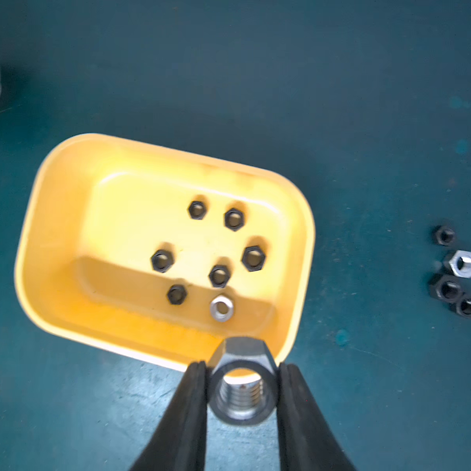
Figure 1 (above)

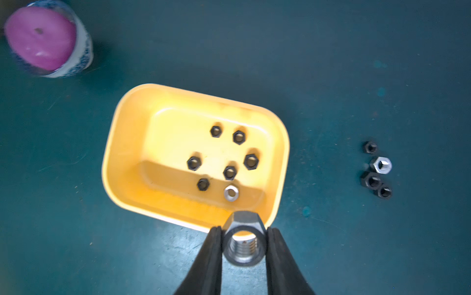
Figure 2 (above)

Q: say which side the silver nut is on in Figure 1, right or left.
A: Right.
